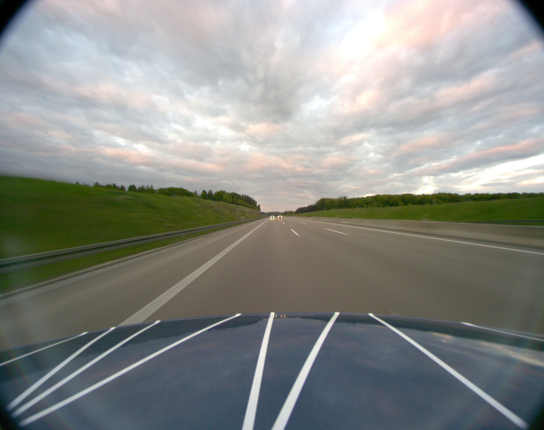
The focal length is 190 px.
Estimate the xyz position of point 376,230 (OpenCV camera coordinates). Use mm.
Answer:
(9070, 1211, 16816)

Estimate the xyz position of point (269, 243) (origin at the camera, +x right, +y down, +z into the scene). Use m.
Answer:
(-0.19, 1.52, 11.30)

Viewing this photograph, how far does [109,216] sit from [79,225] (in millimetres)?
2543

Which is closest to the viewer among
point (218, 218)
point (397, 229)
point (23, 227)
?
point (23, 227)

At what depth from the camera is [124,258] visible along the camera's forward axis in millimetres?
7728

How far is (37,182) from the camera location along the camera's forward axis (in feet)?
38.3

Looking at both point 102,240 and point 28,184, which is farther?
point 28,184

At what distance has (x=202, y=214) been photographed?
29212 mm

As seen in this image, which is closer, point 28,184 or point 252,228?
point 28,184

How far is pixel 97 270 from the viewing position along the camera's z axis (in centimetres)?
617

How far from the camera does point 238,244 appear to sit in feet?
36.4

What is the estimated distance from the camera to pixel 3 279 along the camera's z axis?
386cm

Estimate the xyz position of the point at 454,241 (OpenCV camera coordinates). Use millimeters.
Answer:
(9604, 1278, 10130)

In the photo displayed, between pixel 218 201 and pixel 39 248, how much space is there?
50.7 metres

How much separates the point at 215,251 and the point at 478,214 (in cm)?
4146

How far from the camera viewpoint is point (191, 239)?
13.6 meters

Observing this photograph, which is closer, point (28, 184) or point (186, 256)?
point (186, 256)

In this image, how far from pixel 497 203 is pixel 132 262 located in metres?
46.6

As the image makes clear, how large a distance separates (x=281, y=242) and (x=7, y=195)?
13.2 metres

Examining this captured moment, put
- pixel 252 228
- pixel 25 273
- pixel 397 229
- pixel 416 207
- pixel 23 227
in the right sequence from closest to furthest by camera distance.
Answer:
pixel 25 273, pixel 23 227, pixel 397 229, pixel 252 228, pixel 416 207

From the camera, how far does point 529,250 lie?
742 cm

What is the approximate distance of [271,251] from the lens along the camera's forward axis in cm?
866

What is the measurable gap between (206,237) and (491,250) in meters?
16.0
